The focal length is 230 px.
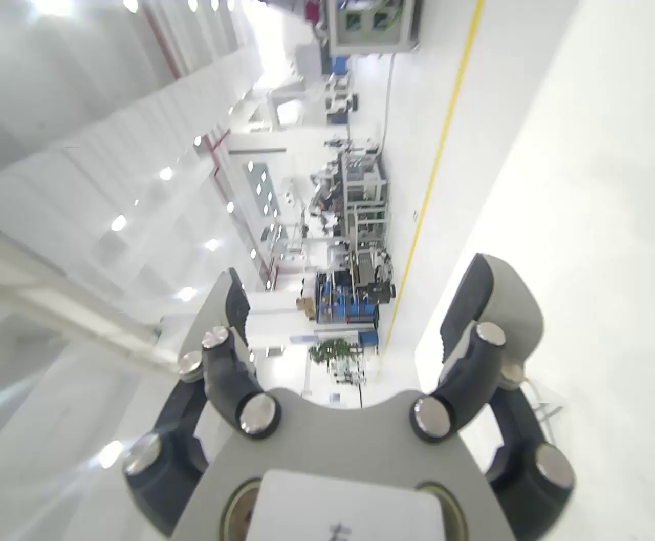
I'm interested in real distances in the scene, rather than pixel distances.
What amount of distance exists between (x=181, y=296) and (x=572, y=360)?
183.65 inches

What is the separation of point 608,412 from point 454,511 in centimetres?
31.4

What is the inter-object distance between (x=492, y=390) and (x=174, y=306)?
458.7 cm

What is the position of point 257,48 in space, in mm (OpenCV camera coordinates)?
(-1961, -4471, 4998)

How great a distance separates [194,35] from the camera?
397.7 centimetres

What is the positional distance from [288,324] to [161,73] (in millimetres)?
4698

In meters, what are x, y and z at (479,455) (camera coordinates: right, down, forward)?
(0.261, 0.398, 0.450)

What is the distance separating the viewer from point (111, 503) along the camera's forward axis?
277.3 centimetres

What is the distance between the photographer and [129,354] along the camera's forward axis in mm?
3054

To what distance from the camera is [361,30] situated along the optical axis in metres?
2.156

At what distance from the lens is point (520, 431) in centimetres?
6.5

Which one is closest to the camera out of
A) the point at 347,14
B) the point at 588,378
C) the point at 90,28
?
the point at 588,378

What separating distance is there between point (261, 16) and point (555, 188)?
668.3 cm

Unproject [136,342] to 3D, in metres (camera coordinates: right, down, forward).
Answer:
(-2.697, 1.150, 2.922)

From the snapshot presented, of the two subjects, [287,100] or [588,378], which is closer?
[588,378]

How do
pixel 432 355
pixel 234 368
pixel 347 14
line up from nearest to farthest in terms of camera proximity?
pixel 234 368, pixel 432 355, pixel 347 14

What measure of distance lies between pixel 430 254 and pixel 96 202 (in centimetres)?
371.4

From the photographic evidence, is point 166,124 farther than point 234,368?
Yes

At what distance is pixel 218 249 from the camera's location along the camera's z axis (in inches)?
179.60

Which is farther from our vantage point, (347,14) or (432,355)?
(347,14)

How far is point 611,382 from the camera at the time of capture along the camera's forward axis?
22.0 centimetres

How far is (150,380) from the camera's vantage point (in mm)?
3310

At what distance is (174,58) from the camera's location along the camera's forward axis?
3646 millimetres
